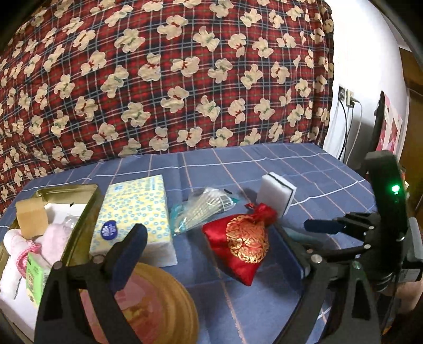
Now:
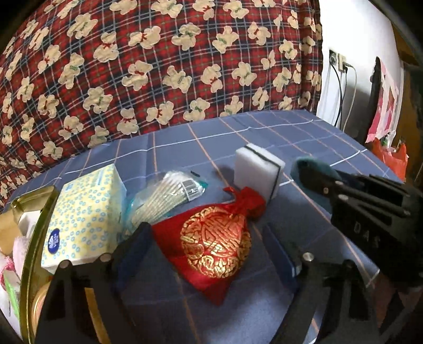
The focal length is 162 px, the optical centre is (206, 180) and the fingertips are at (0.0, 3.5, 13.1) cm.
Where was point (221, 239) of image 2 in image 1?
[252, 235]
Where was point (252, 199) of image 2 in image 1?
[271, 212]
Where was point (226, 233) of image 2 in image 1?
[256, 232]
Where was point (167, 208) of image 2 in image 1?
[208, 214]
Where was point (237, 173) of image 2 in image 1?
[260, 193]
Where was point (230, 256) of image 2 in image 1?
[259, 247]
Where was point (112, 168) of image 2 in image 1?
[161, 178]
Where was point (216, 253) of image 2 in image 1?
[250, 245]
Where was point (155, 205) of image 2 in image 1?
[199, 211]
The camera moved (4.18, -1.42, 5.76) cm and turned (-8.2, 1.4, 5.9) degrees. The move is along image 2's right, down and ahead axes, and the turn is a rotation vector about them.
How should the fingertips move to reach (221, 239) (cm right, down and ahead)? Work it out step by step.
Same point in image 1: (252, 235)
Lens distortion: small
Corrected for the turn = (252, 235) rotated by (8.2, -1.4, -5.9) degrees = (250, 205)
Disparity in y = 205 - 239 = -34 px
Pixels from centre = 205 - 180 = 25 px
Depth = (focal length * move down - pixels from centre * move ahead) / disparity = (162 * (-1.42) - 25 * 5.76) / (-34) = (-230.04 - 144) / (-34) = -374.04 / (-34) = 11.0 cm
Right of the camera ~ 1.0 cm
Down from the camera ~ 4.2 cm
Offset = (right, down, depth) - fingertips = (1.0, 4.2, 11.0) - (0.0, 3.5, 13.1) = (1.0, 0.7, -2.1) cm
Would closing now pinch that exact spot? yes
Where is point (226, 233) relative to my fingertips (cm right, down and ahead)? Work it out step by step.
Same point in image 1: (256, 232)
Lens distortion: small
Corrected for the turn = (256, 232) rotated by (8.2, -1.4, -5.9) degrees = (254, 202)
Disparity in y = 202 - 233 = -31 px
Pixels from centre = 202 - 180 = 22 px
Depth = (focal length * move down - pixels from centre * move ahead) / disparity = (162 * (-1.42) - 22 * 5.76) / (-31) = (-230.04 - 126.72) / (-31) = -356.76 / (-31) = 11.5 cm
Right of the camera ~ 1.5 cm
Down from the camera ~ 3.9 cm
Offset = (right, down, depth) - fingertips = (1.5, 3.9, 11.5) - (0.0, 3.5, 13.1) = (1.5, 0.4, -1.6) cm
Would closing now pinch that exact spot? yes
